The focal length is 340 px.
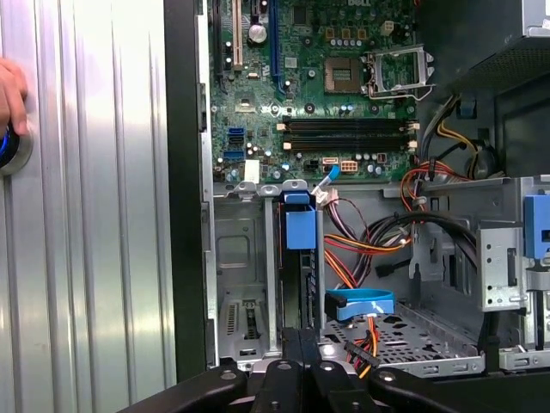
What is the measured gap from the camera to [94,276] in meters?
0.372

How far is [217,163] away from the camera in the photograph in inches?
14.44

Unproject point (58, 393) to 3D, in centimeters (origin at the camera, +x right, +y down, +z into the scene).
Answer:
(-23.7, 19.9, 36.8)

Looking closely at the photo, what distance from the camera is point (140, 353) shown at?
378 millimetres

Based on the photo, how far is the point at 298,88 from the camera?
376 millimetres

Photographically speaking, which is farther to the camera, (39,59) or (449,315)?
(39,59)

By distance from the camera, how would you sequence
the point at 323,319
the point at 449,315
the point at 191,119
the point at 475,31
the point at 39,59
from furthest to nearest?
1. the point at 39,59
2. the point at 449,315
3. the point at 475,31
4. the point at 323,319
5. the point at 191,119

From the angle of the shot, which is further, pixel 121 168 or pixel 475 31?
pixel 121 168

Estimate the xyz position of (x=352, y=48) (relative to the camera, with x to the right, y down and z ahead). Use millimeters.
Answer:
(88, -184, 382)

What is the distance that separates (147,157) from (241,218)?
124 millimetres

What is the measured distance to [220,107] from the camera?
1.206ft

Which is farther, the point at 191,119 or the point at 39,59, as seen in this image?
the point at 39,59

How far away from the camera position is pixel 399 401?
0.099 meters

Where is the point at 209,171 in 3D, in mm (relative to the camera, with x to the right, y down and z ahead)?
(-43, -26, 220)

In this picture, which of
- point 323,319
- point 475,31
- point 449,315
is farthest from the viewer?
point 449,315

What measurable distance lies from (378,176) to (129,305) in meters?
0.315

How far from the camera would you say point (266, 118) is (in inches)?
14.68

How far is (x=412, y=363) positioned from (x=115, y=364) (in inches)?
12.34

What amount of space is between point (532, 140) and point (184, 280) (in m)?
0.380

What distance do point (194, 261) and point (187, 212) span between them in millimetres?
32

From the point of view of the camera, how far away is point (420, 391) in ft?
0.324

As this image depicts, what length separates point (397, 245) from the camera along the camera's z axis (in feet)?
1.115

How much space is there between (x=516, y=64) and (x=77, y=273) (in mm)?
484
